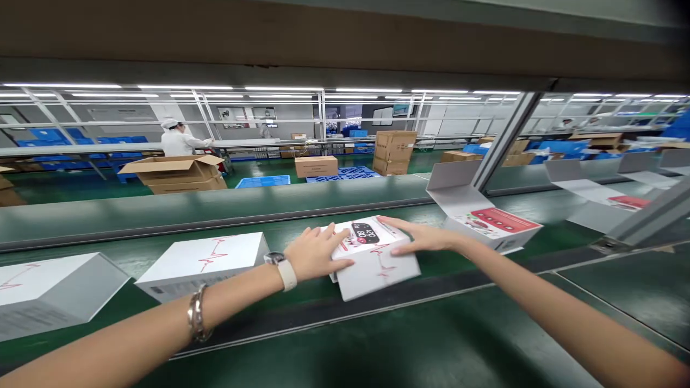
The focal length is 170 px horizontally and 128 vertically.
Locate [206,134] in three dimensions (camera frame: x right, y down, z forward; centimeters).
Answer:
(-288.0, -163.0, 321.8)

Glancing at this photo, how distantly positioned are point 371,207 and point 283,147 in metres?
3.89

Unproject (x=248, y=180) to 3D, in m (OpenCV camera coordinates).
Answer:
(-0.860, -0.158, 1.425)

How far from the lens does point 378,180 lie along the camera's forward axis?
2974mm

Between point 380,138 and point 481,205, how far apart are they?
247.2 cm

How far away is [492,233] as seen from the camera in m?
0.38

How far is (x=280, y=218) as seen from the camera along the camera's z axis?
566 mm

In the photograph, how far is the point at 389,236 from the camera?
13.70 inches

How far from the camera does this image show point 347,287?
0.29 metres

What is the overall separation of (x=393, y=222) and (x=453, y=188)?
0.26 meters

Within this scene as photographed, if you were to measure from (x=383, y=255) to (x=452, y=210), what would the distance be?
256 mm

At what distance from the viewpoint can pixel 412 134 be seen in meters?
2.58

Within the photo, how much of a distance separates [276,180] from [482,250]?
1.45m

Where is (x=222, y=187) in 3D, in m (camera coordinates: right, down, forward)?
(-1.654, -0.119, 2.127)

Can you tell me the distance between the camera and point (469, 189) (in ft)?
1.68

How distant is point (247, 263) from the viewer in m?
0.27

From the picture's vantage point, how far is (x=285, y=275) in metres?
0.20
